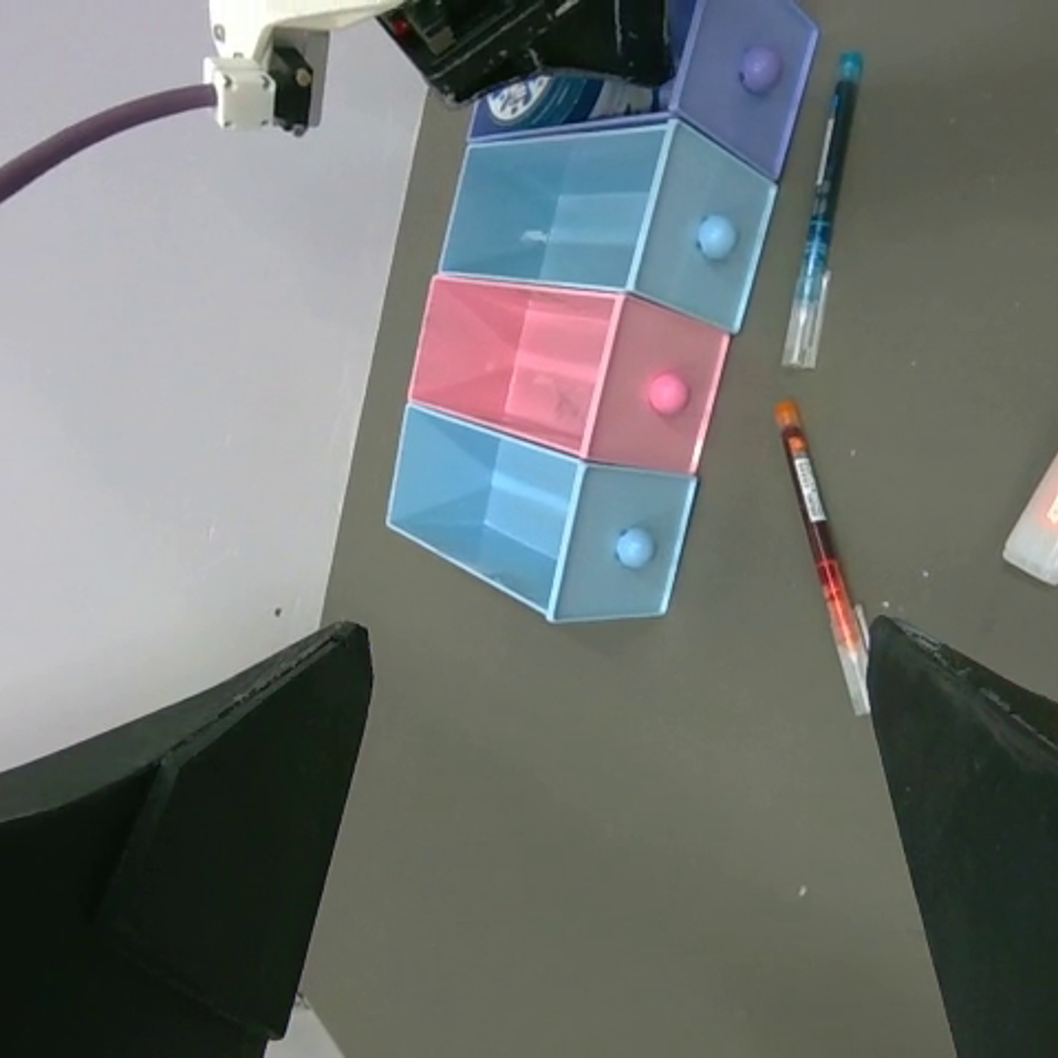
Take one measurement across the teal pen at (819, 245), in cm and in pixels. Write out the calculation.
True size ≈ 14.1 cm
Edges: (798, 366), (855, 54)
Size in the image = √((855 − 798)² + (366 − 54)²) = 317 px
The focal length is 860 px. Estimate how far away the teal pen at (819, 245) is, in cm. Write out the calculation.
Distance = focal length × true size / size in the image = 860 × 14.1 / 317 = 38.3 cm
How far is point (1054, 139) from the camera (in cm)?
32.1
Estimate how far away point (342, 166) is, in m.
0.634
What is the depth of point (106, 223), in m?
0.543
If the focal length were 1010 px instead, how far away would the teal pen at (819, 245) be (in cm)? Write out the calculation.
Distance = focal length × true size / size in the image = 1010 × 14.1 / 317 = 44.9 cm
